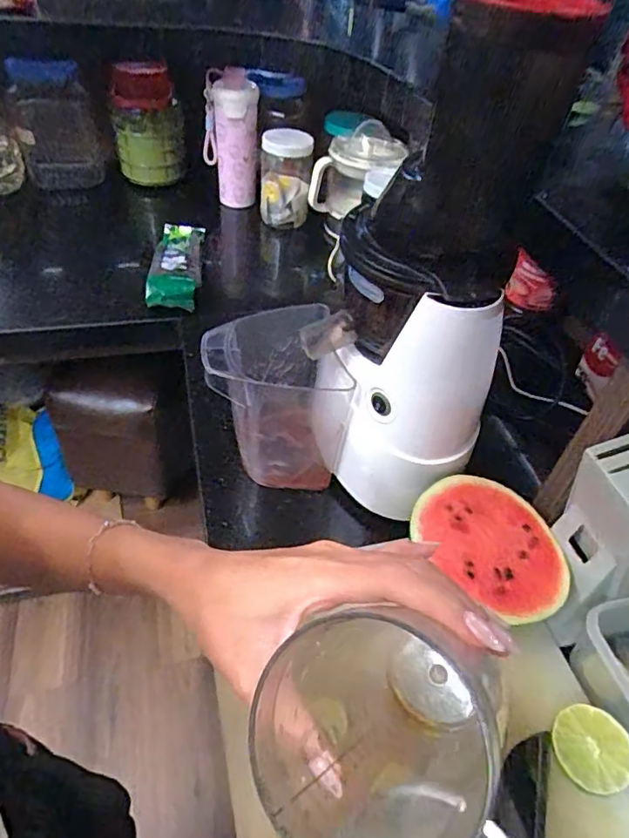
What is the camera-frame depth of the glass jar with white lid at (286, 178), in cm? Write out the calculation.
Edge pixels: (287, 128), (286, 229)
Actual span parallel to the image plane ≈ 18.8 cm
Apparent span = √((287 − 286)² + (229 − 128)²) = 101 px
Focal length ≈ 540 px
Depth = focal length × actual span / apparent span = 540 × 18.8 / 101 = 100.5 cm
